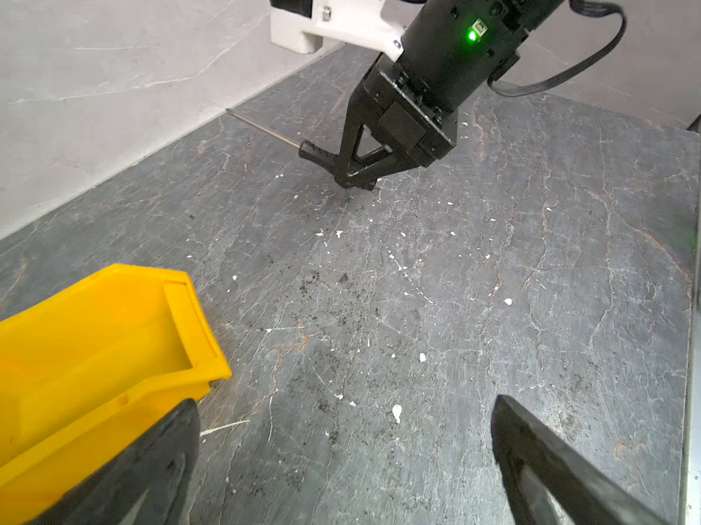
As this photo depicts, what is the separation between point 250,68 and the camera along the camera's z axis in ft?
1.983

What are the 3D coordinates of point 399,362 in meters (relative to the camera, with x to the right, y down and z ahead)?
(0.047, 0.089, 0.286)

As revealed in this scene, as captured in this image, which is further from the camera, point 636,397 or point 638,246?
point 638,246

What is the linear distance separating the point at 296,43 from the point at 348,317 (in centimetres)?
23.0

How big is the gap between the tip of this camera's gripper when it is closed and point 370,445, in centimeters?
17.9

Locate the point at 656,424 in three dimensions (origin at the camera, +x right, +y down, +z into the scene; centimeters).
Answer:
(25.6, 12.7, 25.5)

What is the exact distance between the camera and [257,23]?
1.894ft

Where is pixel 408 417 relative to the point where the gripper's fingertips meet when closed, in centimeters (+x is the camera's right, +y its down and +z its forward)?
(5.2, 7.7, 16.4)

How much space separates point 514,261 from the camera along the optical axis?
350 mm

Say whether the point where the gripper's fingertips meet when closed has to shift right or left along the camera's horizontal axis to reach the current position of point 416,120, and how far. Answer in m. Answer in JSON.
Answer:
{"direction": "right", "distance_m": 0.045}

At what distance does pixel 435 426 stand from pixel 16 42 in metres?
0.613

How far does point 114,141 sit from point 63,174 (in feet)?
0.276

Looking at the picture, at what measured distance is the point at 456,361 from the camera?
0.937 feet

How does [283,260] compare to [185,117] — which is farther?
[185,117]

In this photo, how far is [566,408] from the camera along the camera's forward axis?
0.262m

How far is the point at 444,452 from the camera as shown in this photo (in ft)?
0.803

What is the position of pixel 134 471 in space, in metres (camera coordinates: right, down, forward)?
(-0.050, 0.045, 0.069)

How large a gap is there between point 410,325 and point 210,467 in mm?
210

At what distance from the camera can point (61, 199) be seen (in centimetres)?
42.9

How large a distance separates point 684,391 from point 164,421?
1.310ft

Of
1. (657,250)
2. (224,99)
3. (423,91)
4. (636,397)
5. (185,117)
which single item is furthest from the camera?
(224,99)

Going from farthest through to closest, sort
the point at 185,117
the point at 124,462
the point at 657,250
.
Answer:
1. the point at 185,117
2. the point at 657,250
3. the point at 124,462

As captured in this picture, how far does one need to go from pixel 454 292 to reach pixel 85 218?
0.508 meters

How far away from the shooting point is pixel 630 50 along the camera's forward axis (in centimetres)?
51.5

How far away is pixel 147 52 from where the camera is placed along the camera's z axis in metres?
0.452

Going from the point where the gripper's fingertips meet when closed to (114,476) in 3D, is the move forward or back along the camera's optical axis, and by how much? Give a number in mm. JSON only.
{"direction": "back", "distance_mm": 31}
